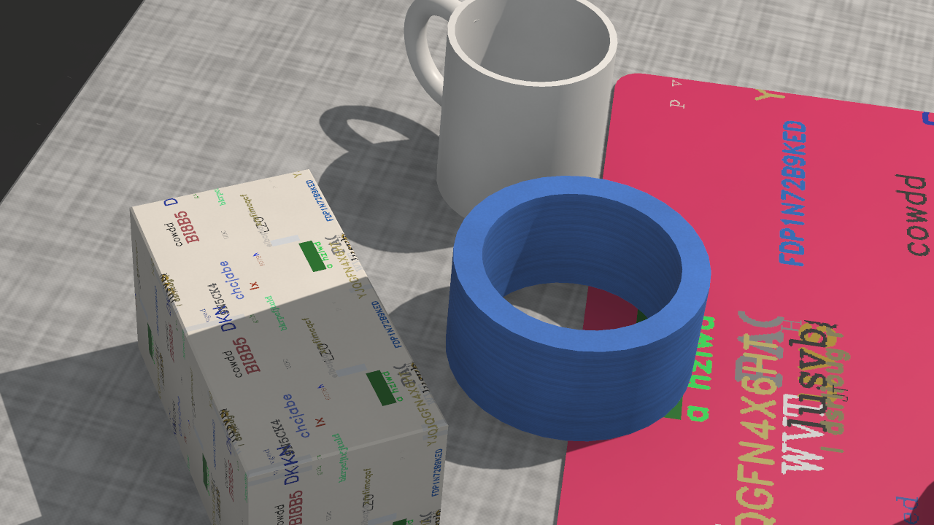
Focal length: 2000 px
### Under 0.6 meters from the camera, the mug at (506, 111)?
no

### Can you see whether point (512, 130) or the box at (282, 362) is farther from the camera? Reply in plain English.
Probably point (512, 130).

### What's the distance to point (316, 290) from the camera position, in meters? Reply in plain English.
Depth: 0.702 meters.

